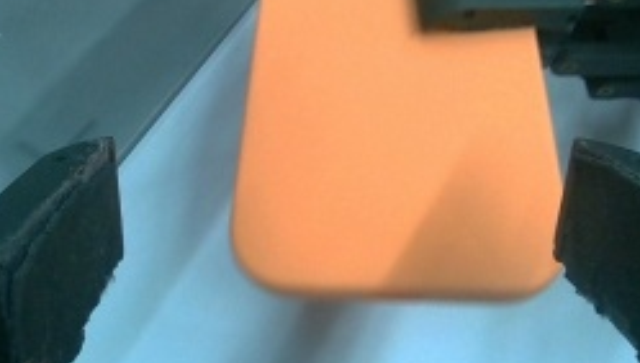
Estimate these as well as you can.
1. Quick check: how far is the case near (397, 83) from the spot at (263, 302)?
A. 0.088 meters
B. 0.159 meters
A.
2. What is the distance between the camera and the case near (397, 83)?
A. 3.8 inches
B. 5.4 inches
B.
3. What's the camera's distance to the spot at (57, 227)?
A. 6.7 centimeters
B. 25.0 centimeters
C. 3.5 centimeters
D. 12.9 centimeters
A.
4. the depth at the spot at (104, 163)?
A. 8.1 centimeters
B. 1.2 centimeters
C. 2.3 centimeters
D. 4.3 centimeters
A.
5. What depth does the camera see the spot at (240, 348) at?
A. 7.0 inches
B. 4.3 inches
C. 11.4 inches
A.
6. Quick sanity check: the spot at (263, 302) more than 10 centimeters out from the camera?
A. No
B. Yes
B.
